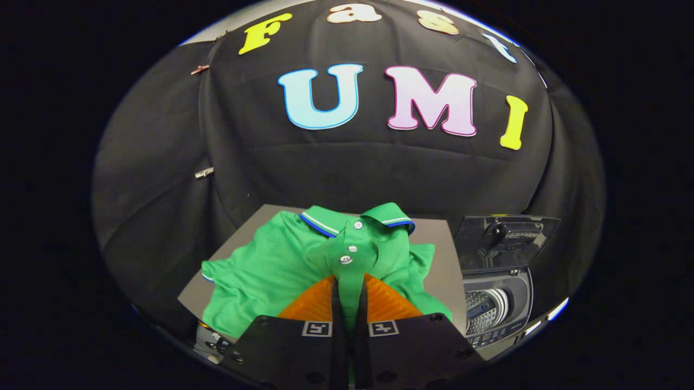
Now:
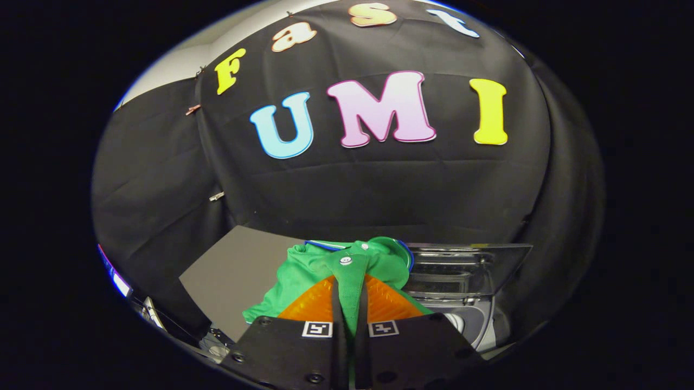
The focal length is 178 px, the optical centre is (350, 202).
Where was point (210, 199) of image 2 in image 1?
[196, 176]
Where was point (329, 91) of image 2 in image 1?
[388, 70]
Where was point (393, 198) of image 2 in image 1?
[425, 186]
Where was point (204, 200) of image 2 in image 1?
[188, 177]
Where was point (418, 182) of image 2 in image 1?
[451, 173]
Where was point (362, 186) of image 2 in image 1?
[398, 170]
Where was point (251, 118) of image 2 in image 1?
[281, 79]
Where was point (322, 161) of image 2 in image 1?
[359, 138]
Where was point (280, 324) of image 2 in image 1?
on the gripper
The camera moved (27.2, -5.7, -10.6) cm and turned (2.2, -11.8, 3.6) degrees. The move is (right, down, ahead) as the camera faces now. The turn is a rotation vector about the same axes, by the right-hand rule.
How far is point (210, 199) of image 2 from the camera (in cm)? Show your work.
Same point in image 1: (196, 176)
Lens distortion: too large to triangulate
Estimated depth ≈ 86.1 cm
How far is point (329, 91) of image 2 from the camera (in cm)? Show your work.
Same point in image 1: (388, 70)
Lens distortion: too large to triangulate
Estimated depth ≈ 54.7 cm
